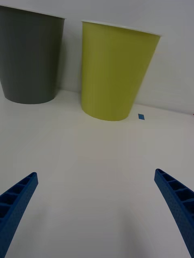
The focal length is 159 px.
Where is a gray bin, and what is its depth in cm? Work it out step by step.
Position in the image: (30, 57)
Opposite edges: (22, 103), (32, 12)
Size in pixels = sqrt((32 - 22)^2 + (103 - 12)^2) = 92 px
True size: about 22.9 cm
Depth = focal length * true size / size in pixels = 159 * 22.9 / 92 = 39.6 cm
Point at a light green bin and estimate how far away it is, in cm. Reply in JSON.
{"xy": [114, 70], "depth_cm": 37.5}
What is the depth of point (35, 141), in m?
0.332
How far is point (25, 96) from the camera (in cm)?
44.9
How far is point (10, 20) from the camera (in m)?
0.334
